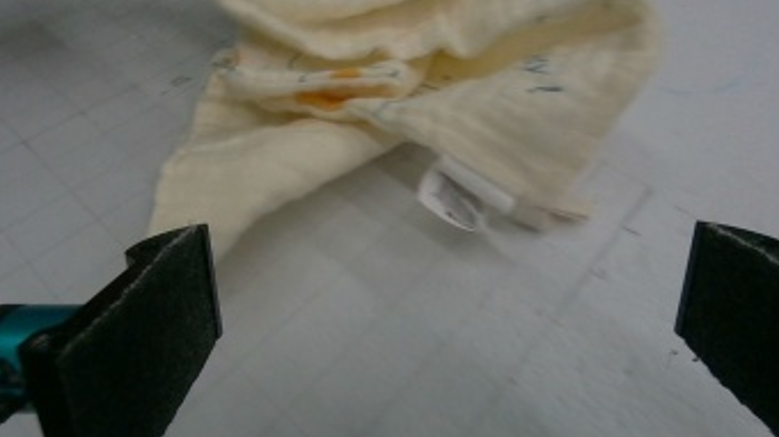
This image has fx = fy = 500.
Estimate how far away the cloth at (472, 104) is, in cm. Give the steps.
Actual span ≈ 15.1 cm
Edge pixels: (200, 104), (628, 104)
Span in pixels = 628 - 200 = 428 px
Distance from the camera = focal length * actual span / span in pixels = 500 * 15.1 / 428 = 17.6 cm
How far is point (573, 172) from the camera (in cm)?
15.0
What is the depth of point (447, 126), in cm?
14.9
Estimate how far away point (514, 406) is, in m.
0.131
